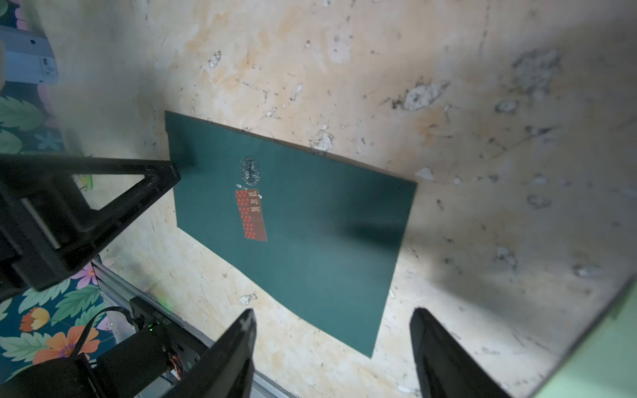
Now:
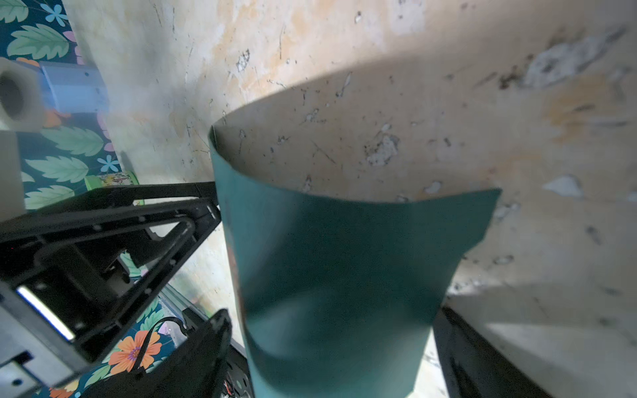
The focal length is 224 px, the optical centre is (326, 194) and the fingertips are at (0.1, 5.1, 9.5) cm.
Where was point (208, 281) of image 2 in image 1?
[164, 264]
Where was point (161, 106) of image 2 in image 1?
[125, 86]
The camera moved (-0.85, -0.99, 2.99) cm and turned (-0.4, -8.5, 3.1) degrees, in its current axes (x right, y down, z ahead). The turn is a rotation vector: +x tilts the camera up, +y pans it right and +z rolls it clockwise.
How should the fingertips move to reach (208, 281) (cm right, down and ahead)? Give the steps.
Same point in image 1: (164, 264)
Lens distortion: small, but non-square pixels can throw off triangulation
Estimated depth ≈ 25.9 cm
Right of the camera ≈ -13.8 cm
Down from the camera ≈ 9.4 cm
Offset = (right, down, depth) − fingertips = (-13.8, 9.4, 25.9) − (0.1, 5.1, 9.5) = (-13.9, 4.3, 16.4) cm
If I closed now, would that point be between the fingertips? no
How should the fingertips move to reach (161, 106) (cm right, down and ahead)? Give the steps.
Same point in image 1: (125, 86)
Lens distortion: small
Corrected for the turn = (125, 86) rotated by (0.4, 8.5, -3.1) degrees = (173, 105)
Parallax in x = 173 − 161 = 12 px
Pixels from centre = 173 − 326 = -153 px
Depth = (focal length × move right − pixels from centre × move ahead) / parallax = (224 × (-0.85) − (-153) × 2.99) / 12 = (-190.4 − (-457.47)) / 12 = 267.07 / 12 = 22.3 cm
Right of the camera ≈ -16.6 cm
Down from the camera ≈ -8.2 cm
Offset = (right, down, depth) − fingertips = (-16.6, -8.2, 22.3) − (0.1, 5.1, 9.5) = (-16.7, -13.3, 12.8) cm
If I closed now, would that point be between the fingertips? no
